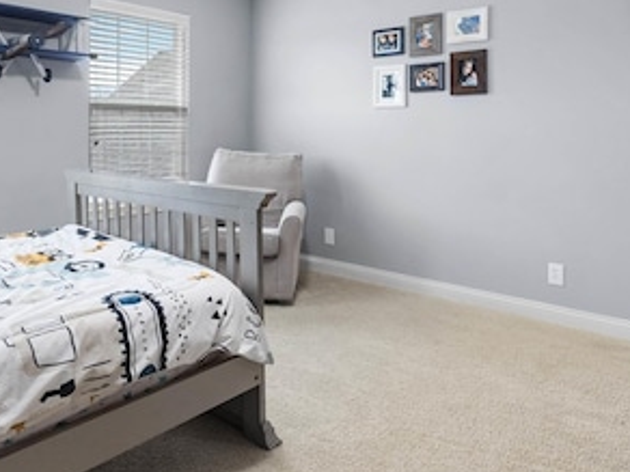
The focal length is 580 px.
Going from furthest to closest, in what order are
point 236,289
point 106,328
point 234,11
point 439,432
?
point 234,11 > point 439,432 > point 236,289 > point 106,328

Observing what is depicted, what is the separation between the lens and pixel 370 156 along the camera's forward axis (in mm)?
4249

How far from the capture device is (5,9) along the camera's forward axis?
2.94 meters

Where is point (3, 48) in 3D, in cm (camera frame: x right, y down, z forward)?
(-174, -104, 293)

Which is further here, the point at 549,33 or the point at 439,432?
the point at 549,33

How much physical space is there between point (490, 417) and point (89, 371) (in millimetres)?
1658

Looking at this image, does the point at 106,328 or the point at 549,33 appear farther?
the point at 549,33

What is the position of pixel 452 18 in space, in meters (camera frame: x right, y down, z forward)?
(0.87, -1.43, 3.73)

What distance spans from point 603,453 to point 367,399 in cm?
85

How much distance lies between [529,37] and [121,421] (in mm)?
3105

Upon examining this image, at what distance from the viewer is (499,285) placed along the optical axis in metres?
3.85

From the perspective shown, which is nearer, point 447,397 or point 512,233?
point 447,397

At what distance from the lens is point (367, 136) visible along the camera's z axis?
4237 mm

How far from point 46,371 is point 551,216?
3.03 metres

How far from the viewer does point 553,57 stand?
3455mm

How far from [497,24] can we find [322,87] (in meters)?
1.35

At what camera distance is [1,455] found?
4.65 feet

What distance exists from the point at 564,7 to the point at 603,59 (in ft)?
1.22

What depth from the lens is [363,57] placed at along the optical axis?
415 cm

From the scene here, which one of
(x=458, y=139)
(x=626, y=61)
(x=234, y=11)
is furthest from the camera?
(x=234, y=11)

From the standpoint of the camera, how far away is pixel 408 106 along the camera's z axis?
158 inches

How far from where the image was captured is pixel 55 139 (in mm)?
3423

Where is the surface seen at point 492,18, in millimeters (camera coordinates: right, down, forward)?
(1087, -1372, 3602)
